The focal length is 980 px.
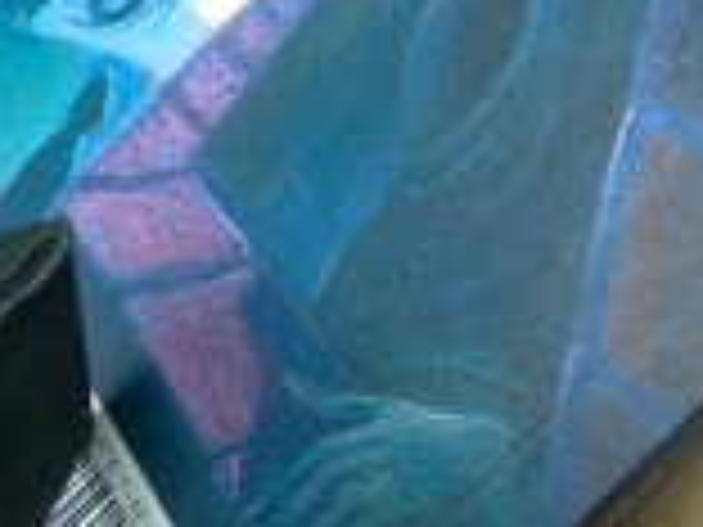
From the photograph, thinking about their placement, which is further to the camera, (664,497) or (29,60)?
(29,60)

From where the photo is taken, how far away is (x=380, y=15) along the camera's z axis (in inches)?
3.99

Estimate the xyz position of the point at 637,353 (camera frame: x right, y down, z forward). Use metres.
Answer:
(0.023, 0.007, 0.079)

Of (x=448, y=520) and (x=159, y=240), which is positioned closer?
(x=448, y=520)

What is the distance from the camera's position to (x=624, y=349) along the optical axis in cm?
7.9

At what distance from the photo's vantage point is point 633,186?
84 millimetres

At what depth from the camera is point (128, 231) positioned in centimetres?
10.6

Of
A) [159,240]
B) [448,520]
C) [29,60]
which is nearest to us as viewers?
[448,520]

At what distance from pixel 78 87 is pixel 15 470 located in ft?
0.22

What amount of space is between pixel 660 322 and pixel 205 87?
57mm

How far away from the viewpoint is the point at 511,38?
9.5 cm

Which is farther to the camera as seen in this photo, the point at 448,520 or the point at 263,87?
the point at 263,87

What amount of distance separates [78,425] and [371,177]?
36 millimetres

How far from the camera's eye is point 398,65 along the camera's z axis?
9.9 centimetres

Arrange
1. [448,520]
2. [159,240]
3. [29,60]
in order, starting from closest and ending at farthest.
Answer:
1. [448,520]
2. [159,240]
3. [29,60]

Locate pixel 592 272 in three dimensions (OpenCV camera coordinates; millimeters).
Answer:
(21, 1, 83)

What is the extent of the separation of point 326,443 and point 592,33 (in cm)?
4.5

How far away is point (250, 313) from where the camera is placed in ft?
0.32

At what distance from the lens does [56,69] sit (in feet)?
0.45

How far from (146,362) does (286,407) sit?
0.67 inches

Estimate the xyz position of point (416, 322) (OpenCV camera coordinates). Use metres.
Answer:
(0.006, 0.005, 0.089)

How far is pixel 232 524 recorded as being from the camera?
0.295 feet
